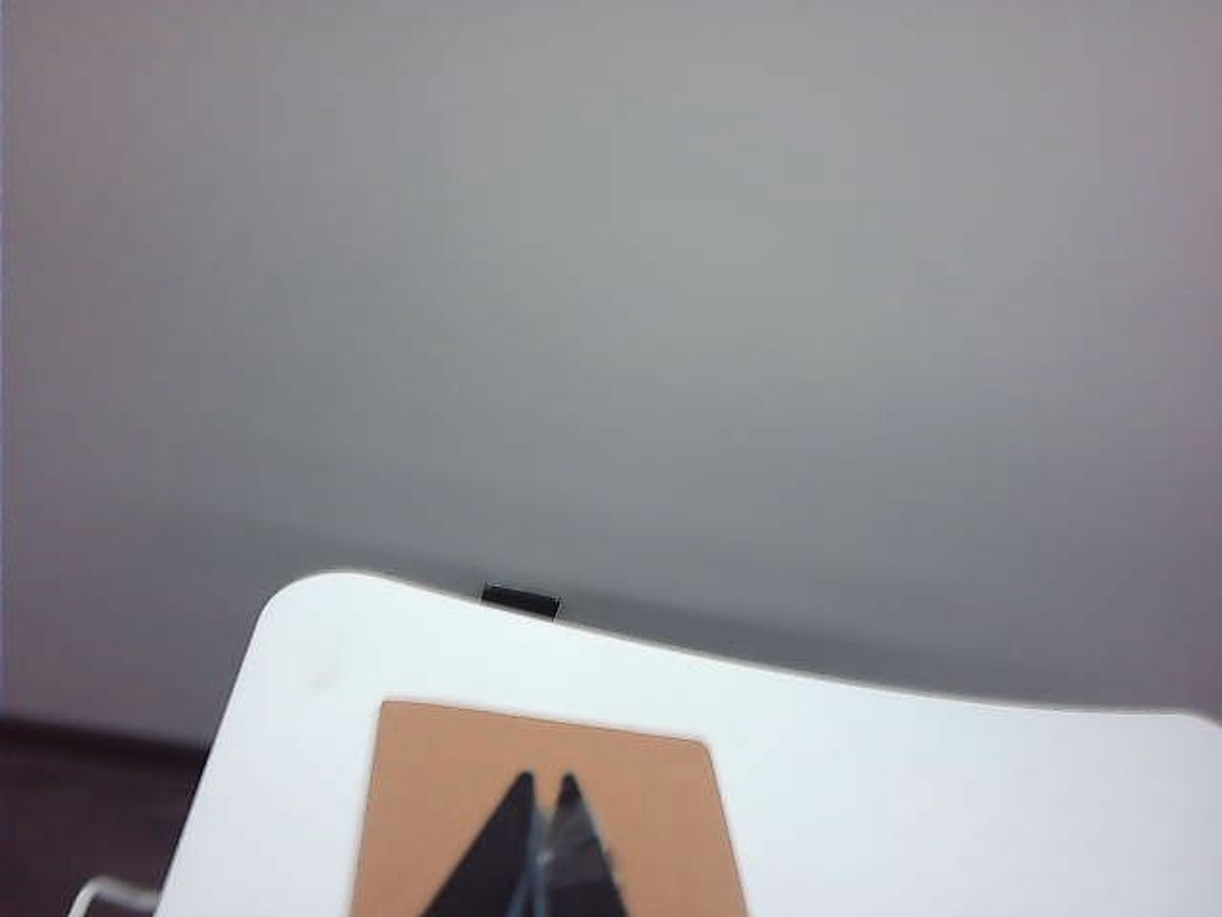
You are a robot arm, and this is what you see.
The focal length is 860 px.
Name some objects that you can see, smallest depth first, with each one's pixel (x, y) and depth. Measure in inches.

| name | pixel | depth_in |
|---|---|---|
| brown square board | [438, 774] | 16.5 |
| black plastic part | [497, 595] | 38.3 |

